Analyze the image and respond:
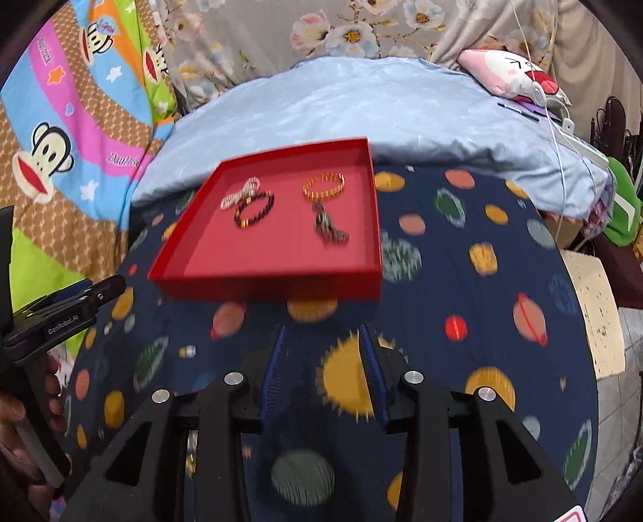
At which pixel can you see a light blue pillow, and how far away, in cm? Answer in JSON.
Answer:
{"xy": [361, 104], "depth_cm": 47.0}

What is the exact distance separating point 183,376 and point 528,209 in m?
0.471

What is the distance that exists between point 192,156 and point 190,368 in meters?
0.442

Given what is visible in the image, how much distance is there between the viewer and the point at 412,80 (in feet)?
2.063

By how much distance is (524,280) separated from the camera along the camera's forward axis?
7.75 inches

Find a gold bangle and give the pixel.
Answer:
[324,187]

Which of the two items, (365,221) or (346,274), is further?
(365,221)

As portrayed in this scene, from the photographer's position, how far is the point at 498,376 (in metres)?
0.152

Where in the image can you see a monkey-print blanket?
(72, 121)

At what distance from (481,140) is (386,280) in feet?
1.065

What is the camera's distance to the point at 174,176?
40.5 centimetres

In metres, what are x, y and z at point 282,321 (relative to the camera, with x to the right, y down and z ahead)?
(-0.037, 0.046, 0.222)

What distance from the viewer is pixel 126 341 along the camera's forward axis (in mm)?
236

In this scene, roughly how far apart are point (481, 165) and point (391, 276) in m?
0.292

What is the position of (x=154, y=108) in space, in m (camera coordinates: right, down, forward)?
(-0.659, -0.632, 0.647)

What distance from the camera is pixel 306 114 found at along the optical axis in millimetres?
465

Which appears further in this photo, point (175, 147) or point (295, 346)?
point (175, 147)

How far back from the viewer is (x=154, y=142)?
1.811ft

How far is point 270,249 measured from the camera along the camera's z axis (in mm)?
281

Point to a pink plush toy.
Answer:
(510, 76)

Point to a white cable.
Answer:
(553, 135)

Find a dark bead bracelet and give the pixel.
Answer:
(254, 210)

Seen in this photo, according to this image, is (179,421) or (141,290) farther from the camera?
(141,290)
